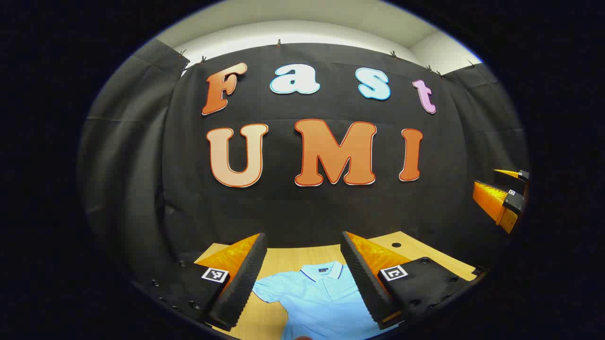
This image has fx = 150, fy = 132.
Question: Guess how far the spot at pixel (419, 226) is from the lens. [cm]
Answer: 71.4 cm

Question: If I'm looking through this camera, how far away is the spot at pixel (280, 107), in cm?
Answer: 64.0 cm

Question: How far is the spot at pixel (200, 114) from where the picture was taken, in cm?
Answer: 62.9 cm

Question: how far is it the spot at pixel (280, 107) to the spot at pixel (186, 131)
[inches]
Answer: 21.1 in

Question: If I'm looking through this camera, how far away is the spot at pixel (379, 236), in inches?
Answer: 29.0 in

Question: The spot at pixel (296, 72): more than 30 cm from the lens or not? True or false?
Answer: True

